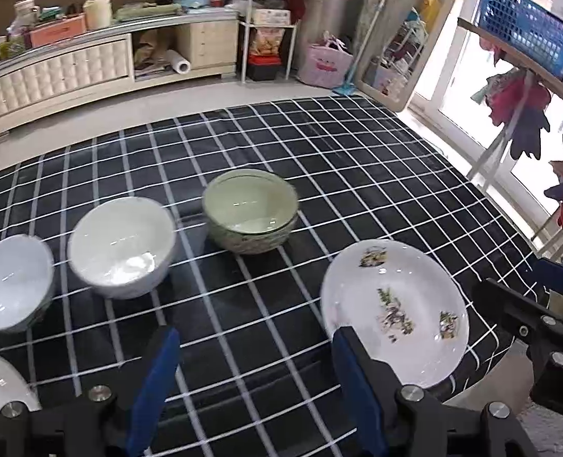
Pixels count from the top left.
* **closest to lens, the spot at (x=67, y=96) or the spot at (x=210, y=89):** the spot at (x=67, y=96)
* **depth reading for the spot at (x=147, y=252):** 31 cm
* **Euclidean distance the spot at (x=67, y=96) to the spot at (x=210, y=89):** 73 cm
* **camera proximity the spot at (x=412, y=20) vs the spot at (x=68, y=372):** the spot at (x=68, y=372)
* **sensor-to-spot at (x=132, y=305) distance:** 28 cm
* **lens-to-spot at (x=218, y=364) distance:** 26 cm
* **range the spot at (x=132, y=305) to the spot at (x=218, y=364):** 10 cm
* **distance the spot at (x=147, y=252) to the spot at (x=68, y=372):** 15 cm
